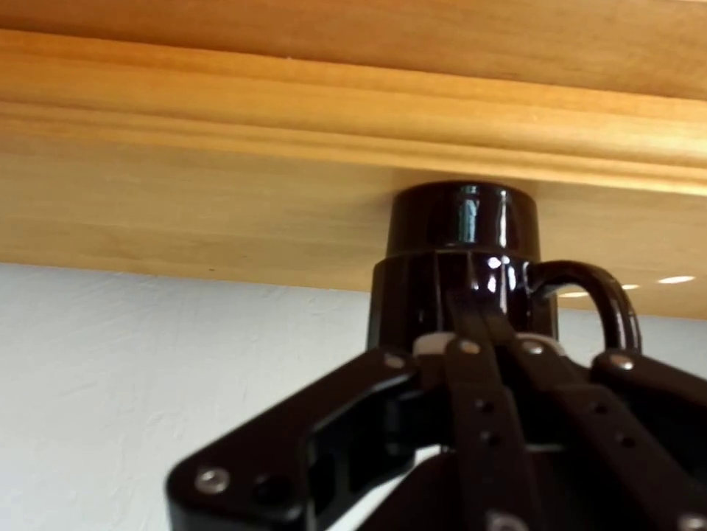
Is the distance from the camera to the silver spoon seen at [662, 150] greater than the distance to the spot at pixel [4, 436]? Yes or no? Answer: I can't see the silver spoon here.
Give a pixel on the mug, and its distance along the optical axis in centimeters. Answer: [456, 237], 18.8 centimeters
